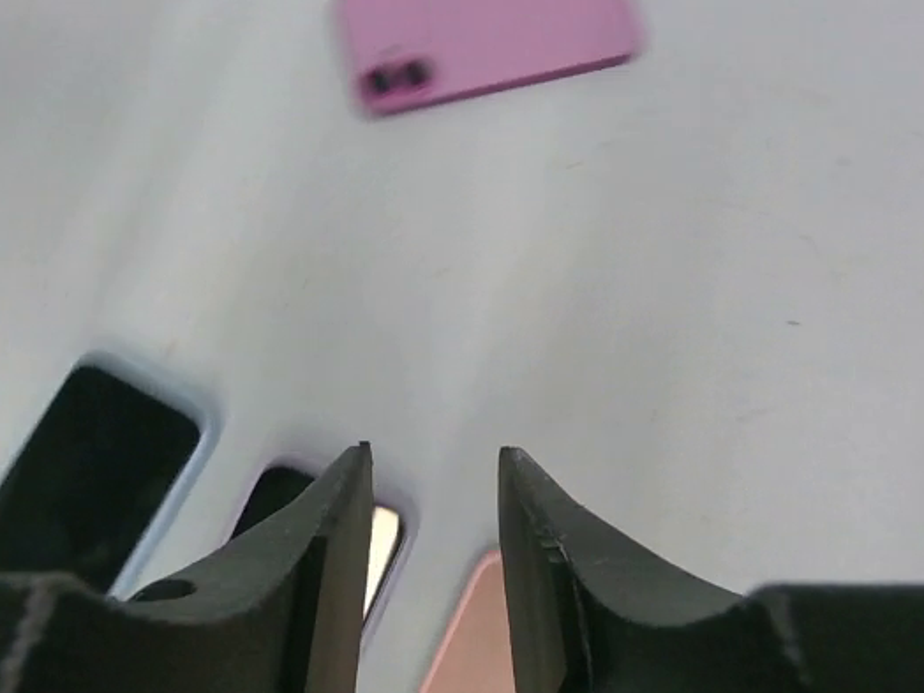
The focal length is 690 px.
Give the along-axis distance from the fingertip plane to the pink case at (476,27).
10.7 inches.
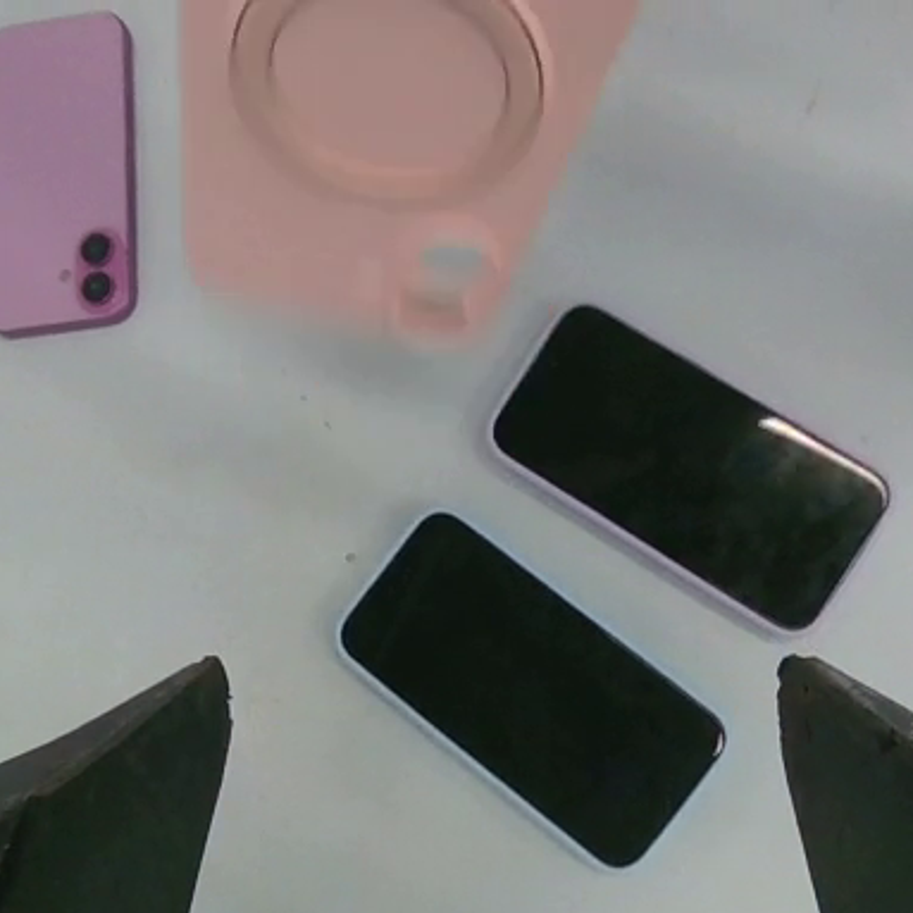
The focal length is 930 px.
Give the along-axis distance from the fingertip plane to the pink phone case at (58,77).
14.2 inches.
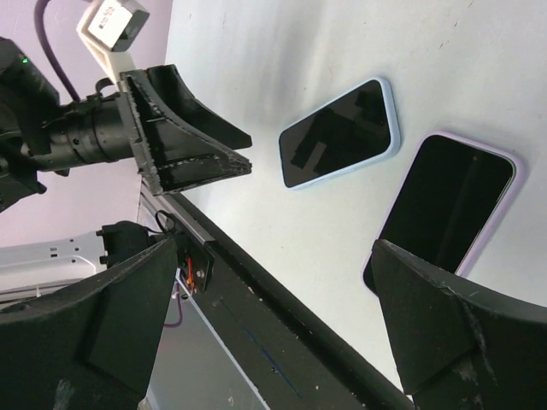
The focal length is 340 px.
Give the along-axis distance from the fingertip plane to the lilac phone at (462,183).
3.3 inches.
